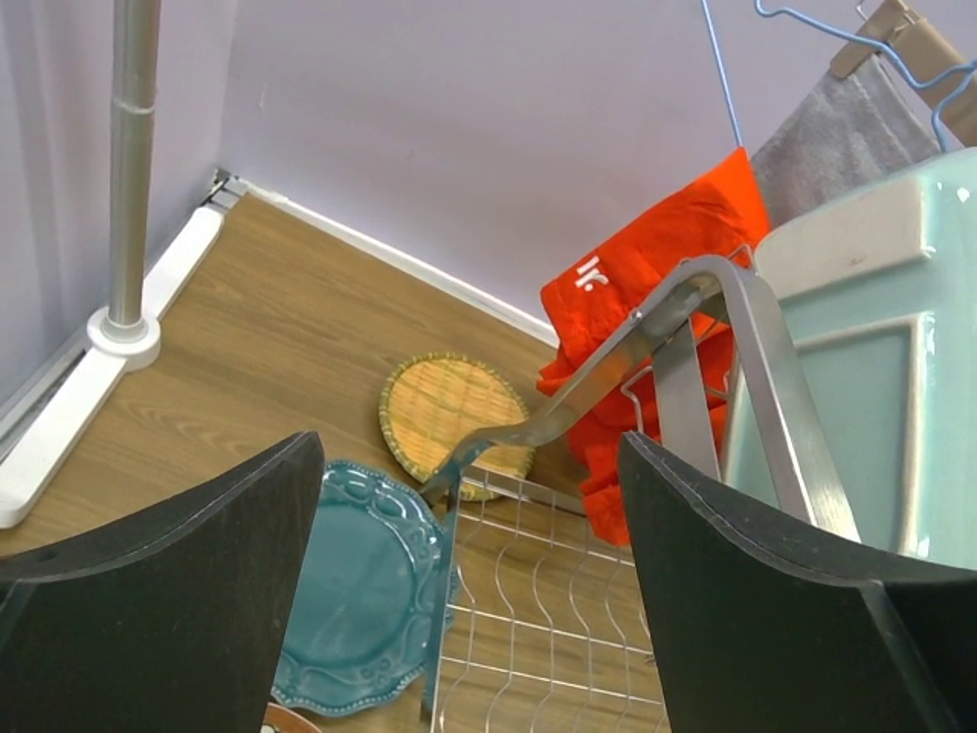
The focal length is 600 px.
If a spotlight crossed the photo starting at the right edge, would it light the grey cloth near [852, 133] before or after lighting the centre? before
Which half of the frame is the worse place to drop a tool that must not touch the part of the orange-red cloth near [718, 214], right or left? right
